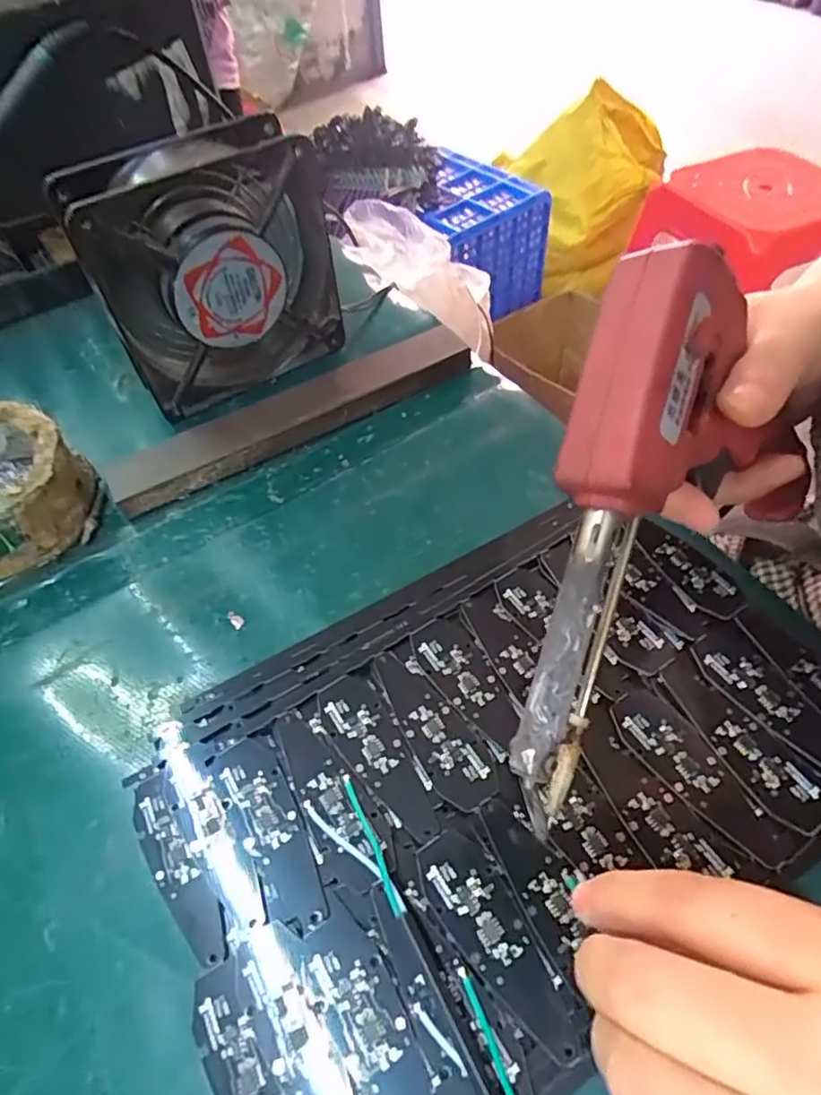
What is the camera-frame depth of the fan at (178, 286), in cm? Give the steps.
Edges: (166, 138), (274, 379)
Actual size parallel to the image plane ≈ 14.1 cm
Size in the image = √((274 − 166)² + (379 − 138)²) = 264 px
Focal length ≈ 620 px
Distance from the camera = focal length × actual size ÷ size in the image = 620 × 14.1 ÷ 264 = 33.1 cm
